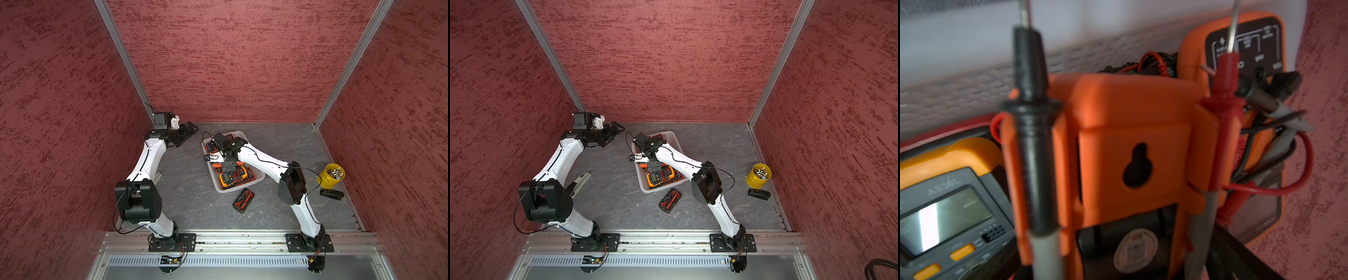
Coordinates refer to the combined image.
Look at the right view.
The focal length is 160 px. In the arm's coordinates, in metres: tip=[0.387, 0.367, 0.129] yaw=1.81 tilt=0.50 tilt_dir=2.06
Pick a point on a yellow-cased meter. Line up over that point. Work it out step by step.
Yellow-cased meter: pixel (948, 206)
Where the gripper would land: (1122, 226)
Gap right in the picture ~ -0.086 m
Gap up in the picture ~ 0.018 m
Picture right, in the arm's axes = (cos(yaw), sin(yaw)) = (cos(1.81), sin(1.81)) = (-0.237, 0.972)
Picture up, in the arm's axes = (-sin(yaw), cos(yaw)) = (-0.972, -0.237)
Move = gap right * picture right + gap up * picture up = -0.086 * (-0.237, 0.972) + 0.018 * (-0.972, -0.237) = (0.003, -0.088) m
Goal = tip + move = (0.387, 0.367) + (0.003, -0.088) = (0.390, 0.279) m
Distance to move = sqrt(0.003**2 + (-0.088)**2) = 0.088 m
Already lined up (within 0.02 m)? 0.088 >= 0.02, so no
